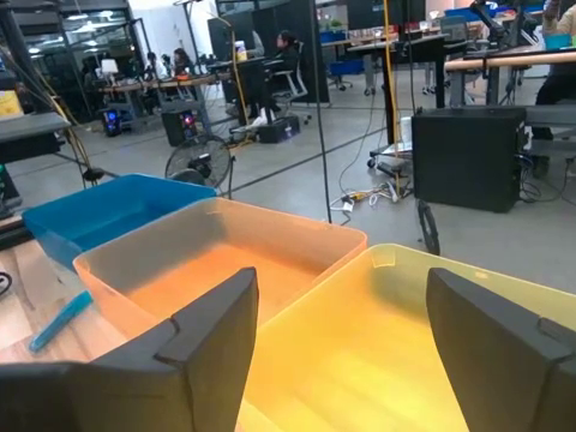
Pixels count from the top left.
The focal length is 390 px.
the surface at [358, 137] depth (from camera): 4.32 metres.
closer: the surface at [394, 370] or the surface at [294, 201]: The surface at [394, 370].
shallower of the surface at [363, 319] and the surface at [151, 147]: The surface at [363, 319].
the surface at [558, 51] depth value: 2.02 metres.
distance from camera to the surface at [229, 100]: 5.26 metres.
